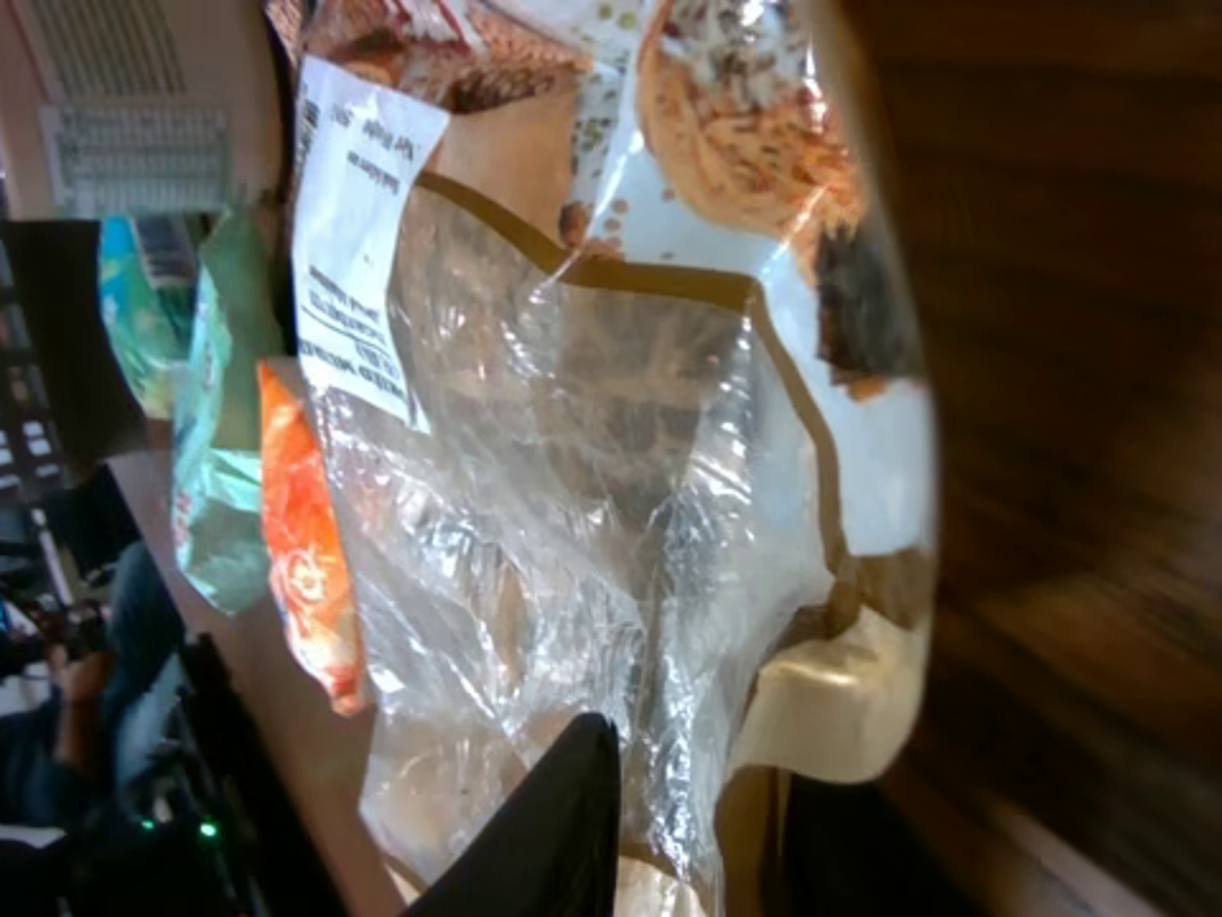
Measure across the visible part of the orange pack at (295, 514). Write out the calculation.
Real size ≈ 8.4 cm
Edges: (263, 362), (337, 708)
Apparent size = √((337 − 263)² + (708 − 362)²) = 354 px
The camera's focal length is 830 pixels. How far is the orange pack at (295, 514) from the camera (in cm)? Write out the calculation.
Depth = focal length × real size ÷ apparent size = 830 × 8.4 ÷ 354 = 19.7 cm
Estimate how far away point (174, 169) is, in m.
0.192
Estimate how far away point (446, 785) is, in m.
0.131
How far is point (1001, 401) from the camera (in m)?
0.080
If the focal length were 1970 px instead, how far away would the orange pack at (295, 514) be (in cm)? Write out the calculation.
Depth = focal length × real size ÷ apparent size = 1970 × 8.4 ÷ 354 = 46.7 cm
